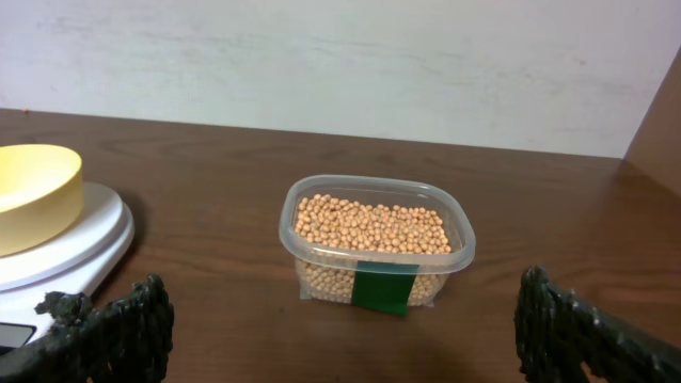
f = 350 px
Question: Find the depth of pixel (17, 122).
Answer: I'd say 555 mm.

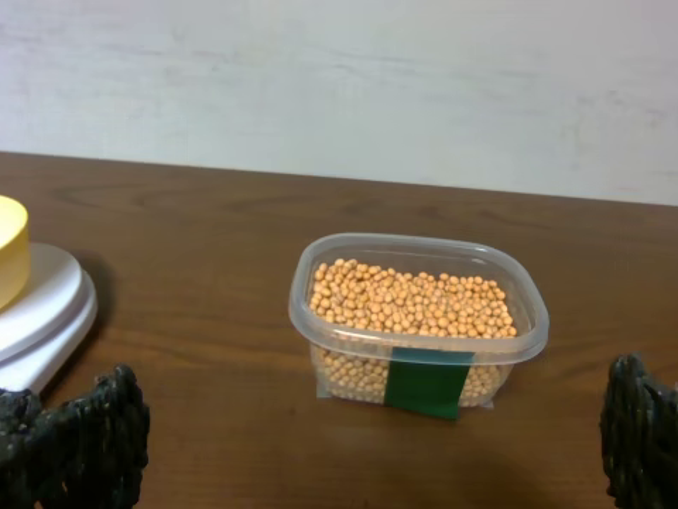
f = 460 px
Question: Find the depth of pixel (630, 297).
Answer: I'd say 431 mm.

